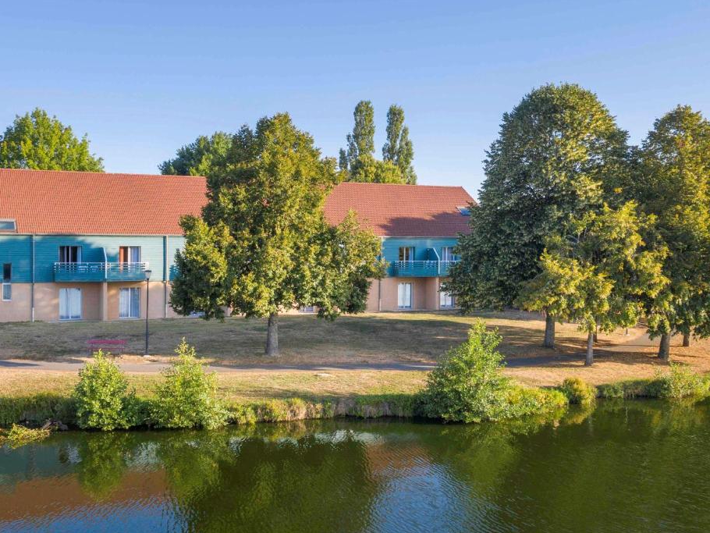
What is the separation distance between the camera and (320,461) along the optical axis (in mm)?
20342

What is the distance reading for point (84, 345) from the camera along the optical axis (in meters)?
32.0

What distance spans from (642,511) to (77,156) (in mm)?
51995

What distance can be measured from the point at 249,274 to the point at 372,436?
29.9 feet

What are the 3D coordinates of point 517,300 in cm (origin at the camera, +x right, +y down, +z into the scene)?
(729, 154, 2956)

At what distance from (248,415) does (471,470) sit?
7.96 meters

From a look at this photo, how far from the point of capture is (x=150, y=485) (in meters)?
18.3

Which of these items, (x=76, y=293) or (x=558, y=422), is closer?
(x=558, y=422)

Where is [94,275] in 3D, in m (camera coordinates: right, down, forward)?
(-15.45, 0.51, 39.33)

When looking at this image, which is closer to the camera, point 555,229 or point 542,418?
point 542,418

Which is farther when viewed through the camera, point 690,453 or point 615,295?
point 615,295

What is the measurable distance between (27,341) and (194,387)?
14.8m

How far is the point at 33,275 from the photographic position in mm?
38613

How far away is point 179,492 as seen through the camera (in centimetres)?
1795

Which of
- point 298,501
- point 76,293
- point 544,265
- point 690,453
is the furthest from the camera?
point 76,293

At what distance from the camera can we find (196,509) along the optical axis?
16.9m

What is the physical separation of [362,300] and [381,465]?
12.2m

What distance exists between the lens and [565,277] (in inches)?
1060

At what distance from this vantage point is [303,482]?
1875 centimetres

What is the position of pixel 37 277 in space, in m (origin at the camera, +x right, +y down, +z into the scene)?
(-18.51, 0.64, 38.80)

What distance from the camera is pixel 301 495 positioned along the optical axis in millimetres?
17797

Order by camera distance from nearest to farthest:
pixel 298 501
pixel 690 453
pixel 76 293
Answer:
pixel 298 501 → pixel 690 453 → pixel 76 293

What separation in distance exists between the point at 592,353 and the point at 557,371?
3.76 m
